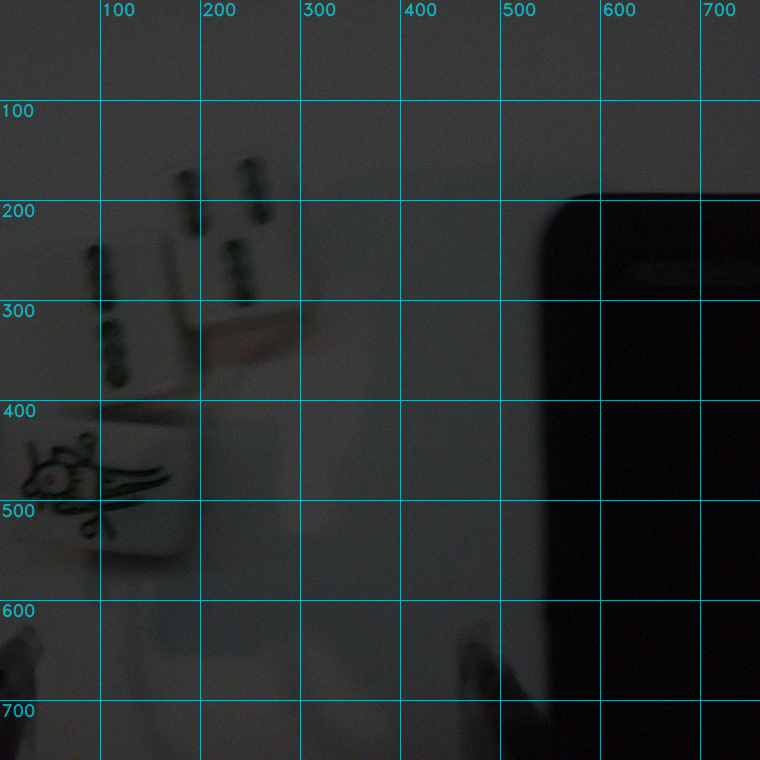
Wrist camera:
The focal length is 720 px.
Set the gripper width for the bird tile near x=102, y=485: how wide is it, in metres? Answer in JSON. {"result_m": 0.033}
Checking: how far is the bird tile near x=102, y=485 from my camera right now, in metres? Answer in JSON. {"result_m": 0.182}
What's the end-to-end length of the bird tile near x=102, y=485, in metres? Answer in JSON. {"result_m": 0.047}
